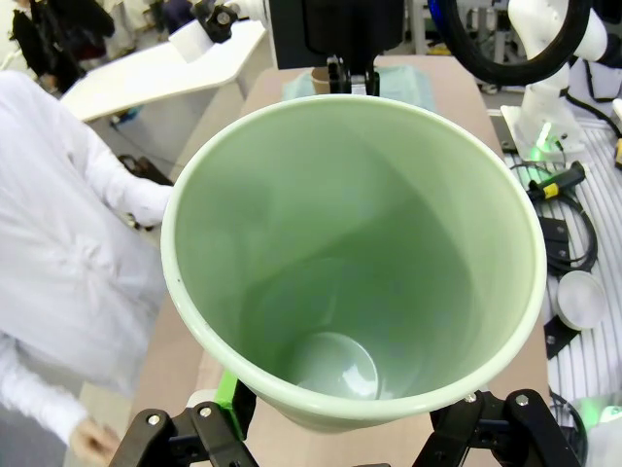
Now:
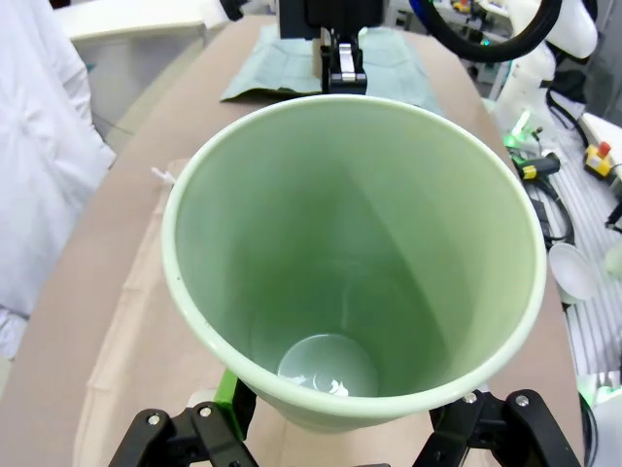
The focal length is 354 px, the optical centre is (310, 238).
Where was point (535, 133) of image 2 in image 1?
[560, 142]
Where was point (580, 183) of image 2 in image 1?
[609, 184]
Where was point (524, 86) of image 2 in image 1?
[542, 98]
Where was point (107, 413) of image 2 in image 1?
hidden
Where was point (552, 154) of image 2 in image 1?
[576, 163]
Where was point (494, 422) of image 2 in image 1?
on the gripper
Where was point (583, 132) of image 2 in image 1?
[613, 123]
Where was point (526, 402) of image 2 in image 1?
on the gripper
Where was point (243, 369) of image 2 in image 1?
on the gripper
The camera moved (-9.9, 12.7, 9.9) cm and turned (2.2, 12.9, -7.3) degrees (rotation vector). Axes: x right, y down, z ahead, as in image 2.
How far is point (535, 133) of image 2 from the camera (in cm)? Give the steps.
Match in image 1: (560, 142)
Lens distortion: too large to triangulate
Depth: about 76.7 cm
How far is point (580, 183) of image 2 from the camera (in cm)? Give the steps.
Match in image 1: (609, 184)
Lens distortion: too large to triangulate
Depth: about 74.5 cm
